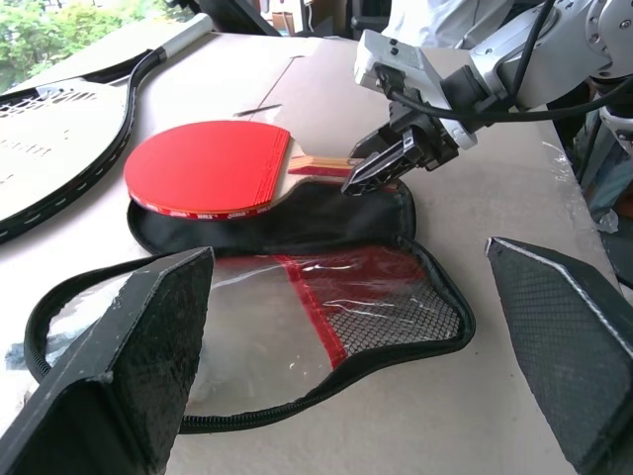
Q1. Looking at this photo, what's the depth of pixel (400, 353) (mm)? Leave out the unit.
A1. 226

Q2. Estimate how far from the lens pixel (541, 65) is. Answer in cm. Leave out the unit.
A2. 24.3

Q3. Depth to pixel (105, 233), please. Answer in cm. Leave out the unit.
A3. 33.8

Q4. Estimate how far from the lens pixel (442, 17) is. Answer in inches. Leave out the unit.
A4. 35.5

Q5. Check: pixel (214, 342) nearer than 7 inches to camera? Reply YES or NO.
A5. NO

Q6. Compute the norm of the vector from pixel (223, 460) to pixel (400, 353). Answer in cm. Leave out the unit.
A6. 11.5

